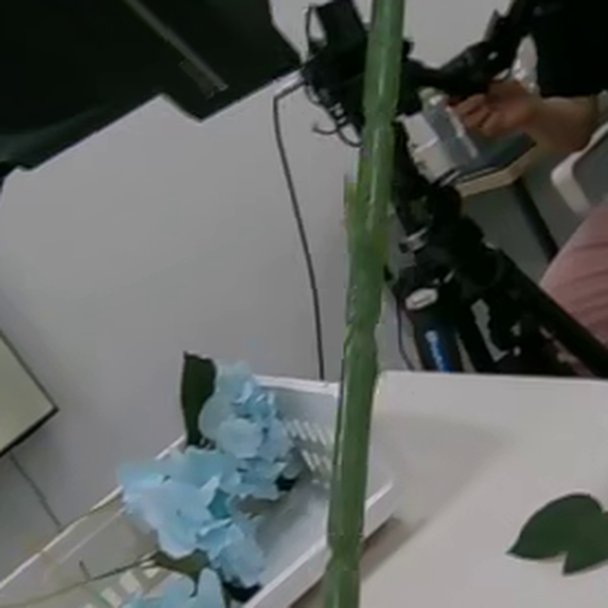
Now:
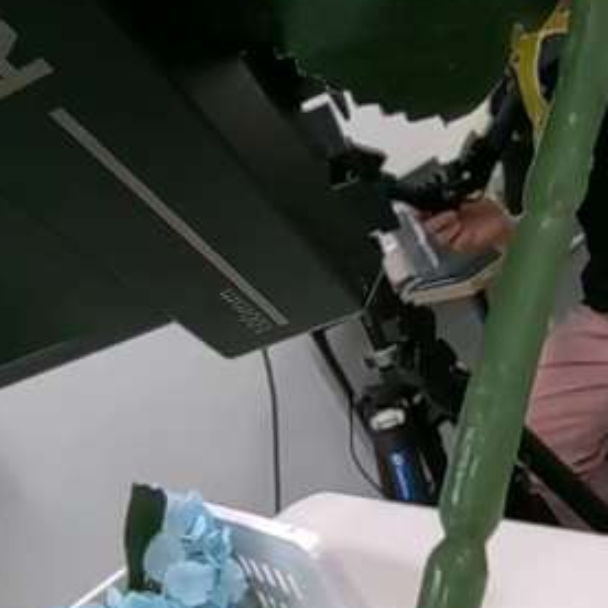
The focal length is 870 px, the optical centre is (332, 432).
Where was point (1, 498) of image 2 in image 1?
[68, 406]
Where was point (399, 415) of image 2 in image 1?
[432, 294]
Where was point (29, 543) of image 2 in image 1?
[99, 446]
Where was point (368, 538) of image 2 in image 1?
[403, 403]
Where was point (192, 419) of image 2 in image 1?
[245, 323]
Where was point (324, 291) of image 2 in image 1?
[266, 84]
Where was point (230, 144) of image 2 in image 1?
out of view
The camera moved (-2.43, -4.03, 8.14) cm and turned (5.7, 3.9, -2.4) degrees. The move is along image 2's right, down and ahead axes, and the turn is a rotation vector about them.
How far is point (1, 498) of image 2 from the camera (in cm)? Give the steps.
Match in image 1: (68, 406)
Lens distortion: small
Corrected for the turn = (68, 406) rotated by (-5.7, -3.9, 2.4) degrees = (1, 480)
Shift in y = 480 − 498 = -18 px
Pixels from centre = 480 − 432 = 48 px
Depth = (focal length × move down − pixels from centre × move ahead) ÷ shift = (870 × (-4.03) − 48 × 8.14) ÷ (-18) = (-3506.1 − 390.72) ÷ (-18) = -3896.82 ÷ (-18) = 216.5 cm
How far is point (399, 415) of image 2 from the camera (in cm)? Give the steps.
Match in image 1: (432, 294)
Lens distortion: small
Corrected for the turn = (432, 294) rotated by (-5.7, -3.9, 2.4) degrees = (375, 385)
Shift in y = 385 − 415 = -30 px
Pixels from centre = 385 − 432 = -47 px
Depth = (focal length × move down − pixels from centre × move ahead) ÷ shift = (870 × (-4.03) − (-47) × 8.14) ÷ (-30) = (-3506.1 − (-382.58)) ÷ (-30) = -3123.52 ÷ (-30) = 104.1 cm
